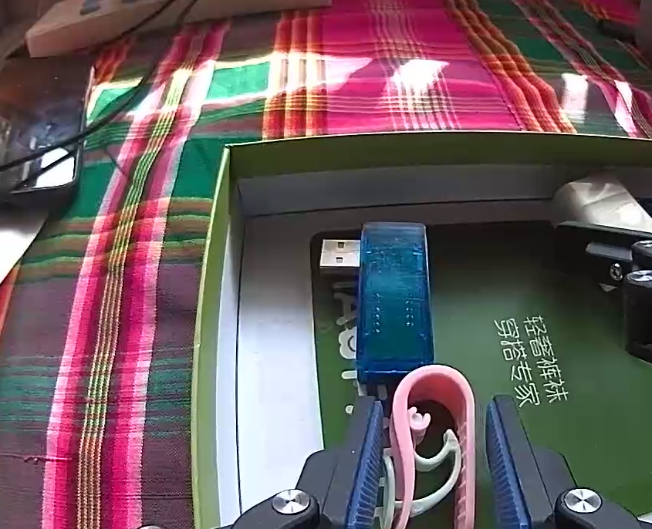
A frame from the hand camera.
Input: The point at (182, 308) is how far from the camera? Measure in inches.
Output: Around 6.3 inches.
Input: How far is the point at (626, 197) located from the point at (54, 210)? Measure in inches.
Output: ~9.7 inches
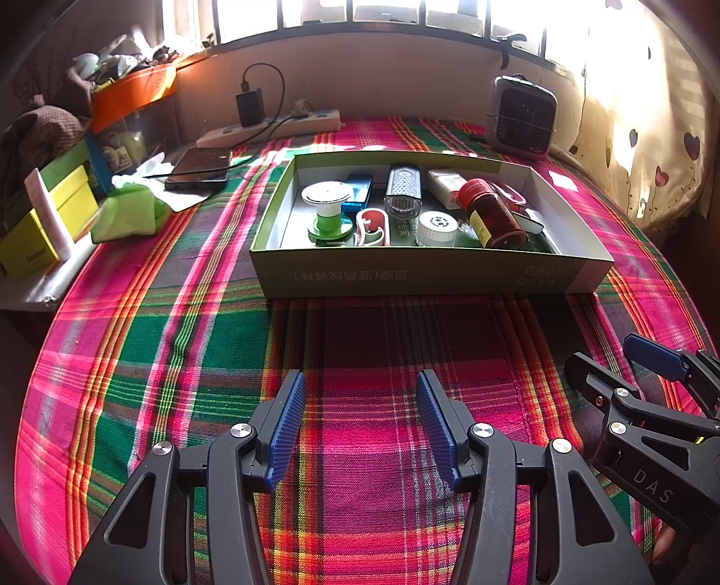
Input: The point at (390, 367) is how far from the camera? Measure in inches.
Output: Around 5.2 inches.
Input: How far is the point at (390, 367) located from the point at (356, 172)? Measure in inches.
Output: ~7.4 inches
